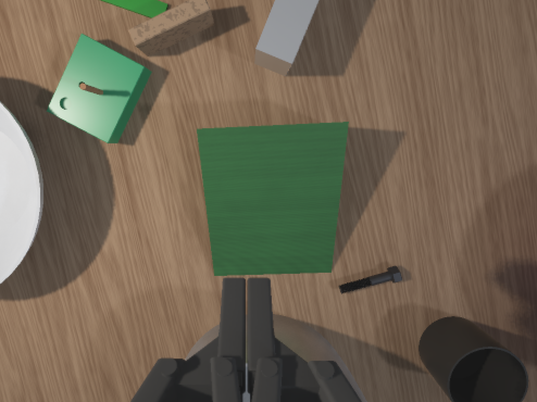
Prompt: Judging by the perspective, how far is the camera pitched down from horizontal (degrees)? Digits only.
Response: 80

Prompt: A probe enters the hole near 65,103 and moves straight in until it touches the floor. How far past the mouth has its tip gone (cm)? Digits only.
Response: 0.3

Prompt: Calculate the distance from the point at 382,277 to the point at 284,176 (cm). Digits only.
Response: 12.5

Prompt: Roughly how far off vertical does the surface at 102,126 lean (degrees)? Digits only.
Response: 90

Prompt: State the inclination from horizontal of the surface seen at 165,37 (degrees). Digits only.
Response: 89

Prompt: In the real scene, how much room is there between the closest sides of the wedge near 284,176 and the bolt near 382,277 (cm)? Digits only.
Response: 1.2

